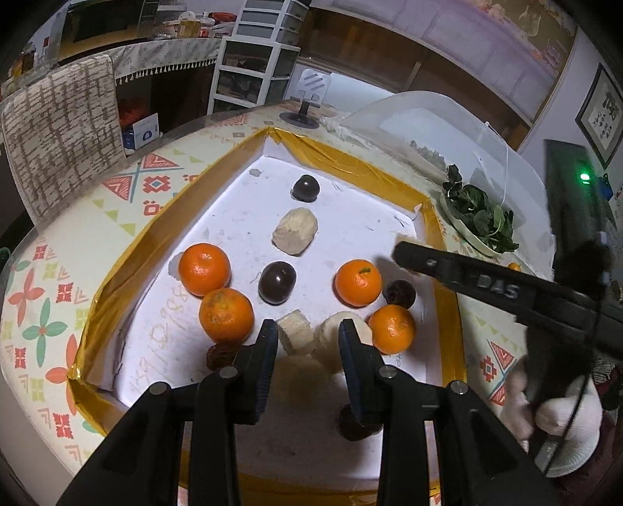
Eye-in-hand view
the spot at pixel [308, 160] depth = 0.28 m
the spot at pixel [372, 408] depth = 0.06 m
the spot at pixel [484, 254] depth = 0.35 m
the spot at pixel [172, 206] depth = 0.14 m
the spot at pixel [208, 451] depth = 0.04 m
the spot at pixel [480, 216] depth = 0.30 m
